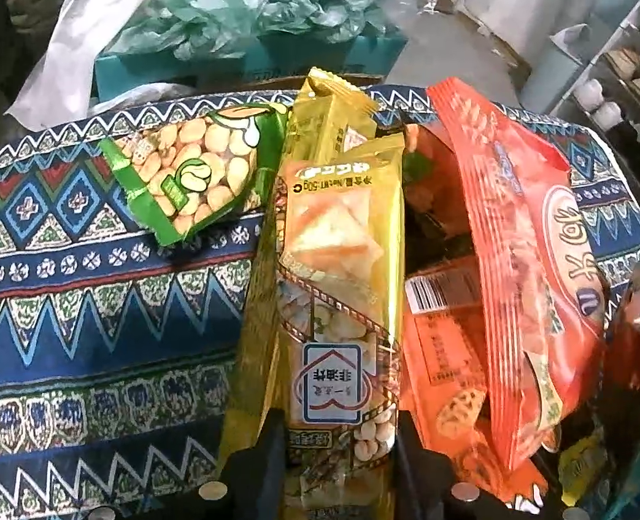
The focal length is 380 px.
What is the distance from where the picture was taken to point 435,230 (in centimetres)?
17.6

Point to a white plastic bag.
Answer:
(105, 20)

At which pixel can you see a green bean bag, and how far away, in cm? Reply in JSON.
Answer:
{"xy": [191, 174], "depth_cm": 15.3}

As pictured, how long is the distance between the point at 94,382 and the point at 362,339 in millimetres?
132

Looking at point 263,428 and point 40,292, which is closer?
point 263,428

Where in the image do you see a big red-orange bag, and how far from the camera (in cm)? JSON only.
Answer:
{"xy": [529, 278], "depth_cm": 11.5}

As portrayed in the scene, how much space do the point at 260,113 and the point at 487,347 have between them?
0.459 feet

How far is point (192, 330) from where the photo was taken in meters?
0.177

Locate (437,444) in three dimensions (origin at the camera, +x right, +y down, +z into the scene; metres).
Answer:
(0.038, 0.059, 0.107)

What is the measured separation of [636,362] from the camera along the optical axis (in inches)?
4.09

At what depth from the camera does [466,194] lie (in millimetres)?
123

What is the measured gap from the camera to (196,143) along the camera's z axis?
6.17 inches

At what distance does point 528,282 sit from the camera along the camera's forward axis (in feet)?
0.377

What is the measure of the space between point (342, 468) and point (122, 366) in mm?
119

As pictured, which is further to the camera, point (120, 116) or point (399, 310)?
point (120, 116)

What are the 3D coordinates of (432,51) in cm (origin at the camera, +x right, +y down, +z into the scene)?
(38.5, -76.7, 116.9)

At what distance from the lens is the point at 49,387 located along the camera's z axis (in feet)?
0.449

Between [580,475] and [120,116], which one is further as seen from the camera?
[120,116]

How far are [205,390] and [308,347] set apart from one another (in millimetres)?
86

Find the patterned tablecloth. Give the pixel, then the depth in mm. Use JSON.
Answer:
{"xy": [50, 302], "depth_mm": 156}

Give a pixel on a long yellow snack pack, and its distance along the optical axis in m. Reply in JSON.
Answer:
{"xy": [339, 302], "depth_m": 0.107}

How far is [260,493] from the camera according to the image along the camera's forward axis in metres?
0.072

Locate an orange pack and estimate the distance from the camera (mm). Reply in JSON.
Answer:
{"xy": [446, 352], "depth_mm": 126}
